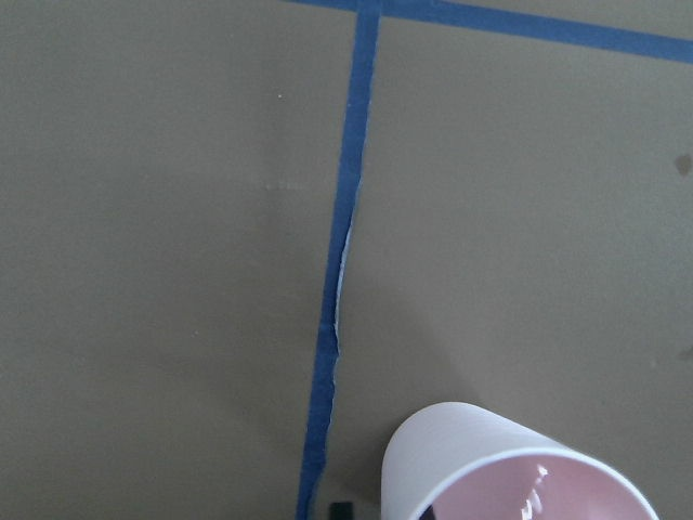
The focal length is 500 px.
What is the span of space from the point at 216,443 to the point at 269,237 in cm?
9.3

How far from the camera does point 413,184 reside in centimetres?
21.6

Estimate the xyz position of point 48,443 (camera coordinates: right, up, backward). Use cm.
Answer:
(-13.0, -7.8, -21.7)

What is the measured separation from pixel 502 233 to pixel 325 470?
5.11 inches

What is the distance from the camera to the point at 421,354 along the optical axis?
8.68 inches

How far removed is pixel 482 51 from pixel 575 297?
0.114 m

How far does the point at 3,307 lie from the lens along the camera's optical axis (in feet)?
0.701

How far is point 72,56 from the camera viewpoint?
211mm

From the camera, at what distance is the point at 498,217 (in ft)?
0.718

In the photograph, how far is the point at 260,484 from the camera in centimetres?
22.2

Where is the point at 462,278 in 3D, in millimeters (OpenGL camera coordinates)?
(50, -7, -219)

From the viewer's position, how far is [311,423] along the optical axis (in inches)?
8.67

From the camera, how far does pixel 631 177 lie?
8.76 inches

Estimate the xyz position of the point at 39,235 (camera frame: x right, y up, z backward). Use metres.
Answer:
(-0.131, 0.012, -0.213)

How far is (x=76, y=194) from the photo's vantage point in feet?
0.701

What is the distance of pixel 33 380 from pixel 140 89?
0.133 metres

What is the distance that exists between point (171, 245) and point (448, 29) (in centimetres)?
15.0

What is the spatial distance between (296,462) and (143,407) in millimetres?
71
